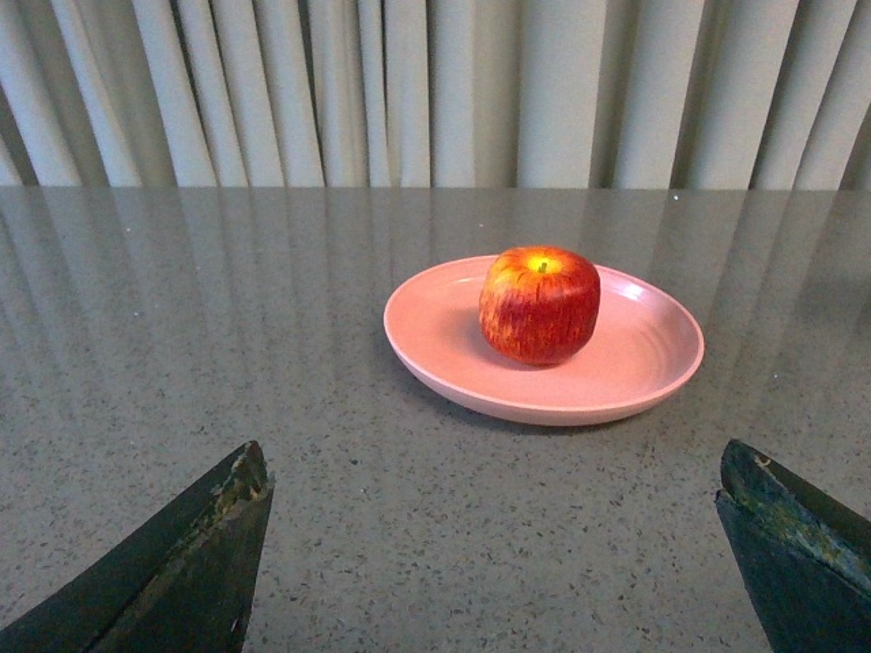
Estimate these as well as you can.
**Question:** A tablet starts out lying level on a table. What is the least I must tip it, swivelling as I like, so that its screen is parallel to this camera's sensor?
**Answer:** roughly 62°

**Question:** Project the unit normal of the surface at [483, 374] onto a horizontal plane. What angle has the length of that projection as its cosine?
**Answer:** roughly 87°

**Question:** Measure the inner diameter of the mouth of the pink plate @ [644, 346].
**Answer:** roughly 18 centimeters

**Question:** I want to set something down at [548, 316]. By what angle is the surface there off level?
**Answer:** roughly 80°

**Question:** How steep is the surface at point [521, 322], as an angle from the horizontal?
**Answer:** roughly 87°

